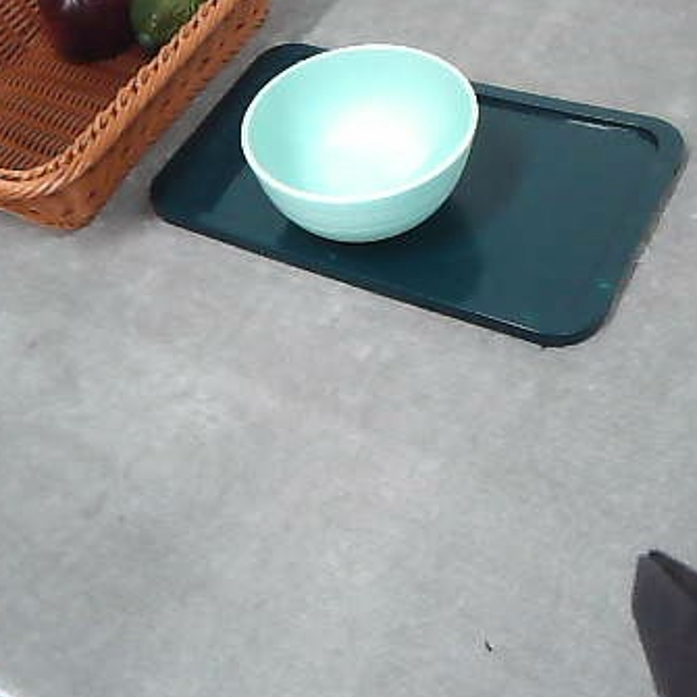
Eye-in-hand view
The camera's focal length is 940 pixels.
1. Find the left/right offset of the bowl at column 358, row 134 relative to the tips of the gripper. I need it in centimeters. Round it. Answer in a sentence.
Compared with the fingertips, the bowl at column 358, row 134 sits off to the side by 4 centimeters right.
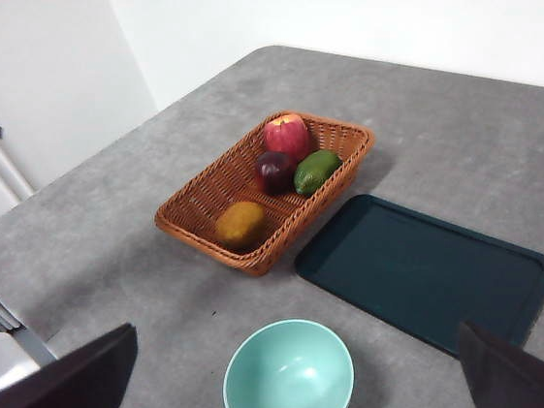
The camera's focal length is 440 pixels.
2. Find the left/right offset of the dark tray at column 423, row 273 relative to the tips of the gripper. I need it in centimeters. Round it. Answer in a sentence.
Compared with the fingertips, the dark tray at column 423, row 273 sits off to the side by 15 centimeters right.
